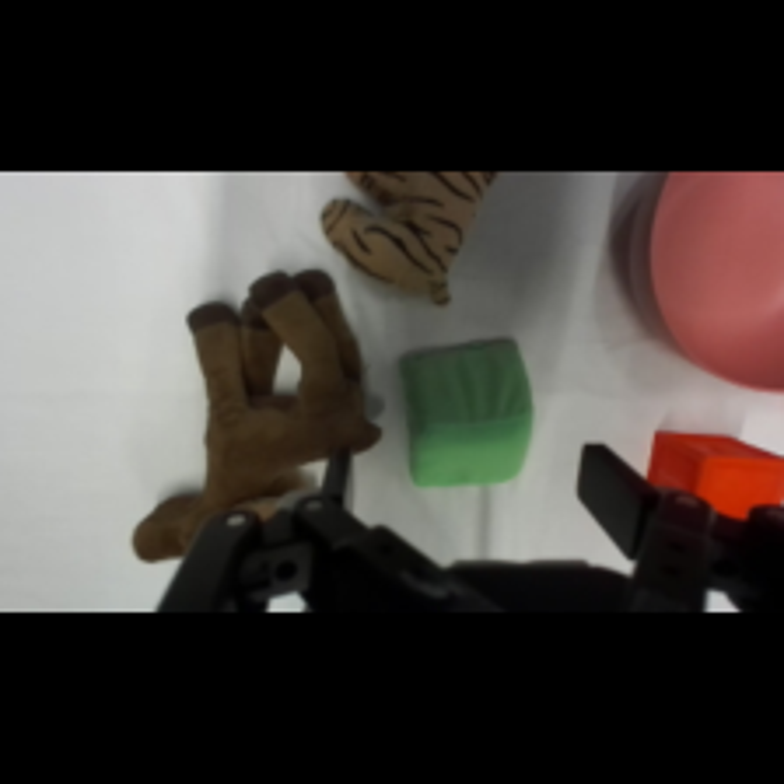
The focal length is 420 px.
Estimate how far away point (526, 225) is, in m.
0.286
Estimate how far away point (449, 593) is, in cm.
7.2
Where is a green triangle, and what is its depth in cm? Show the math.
Location: (467, 414)
Edges: (461, 346), (476, 485)
Size in the image = sqrt((476 - 461)^2 + (485 - 346)^2) = 140 px
Real size: about 9.9 cm
Depth = focal length * real size / size in the image = 420 * 9.9 / 140 = 29.7 cm
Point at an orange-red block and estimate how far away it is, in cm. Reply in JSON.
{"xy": [722, 467], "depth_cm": 27.2}
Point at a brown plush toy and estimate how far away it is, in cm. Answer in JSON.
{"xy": [264, 411], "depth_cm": 26.9}
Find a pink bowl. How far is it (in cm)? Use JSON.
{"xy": [726, 271], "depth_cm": 28.6}
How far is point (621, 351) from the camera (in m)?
0.305
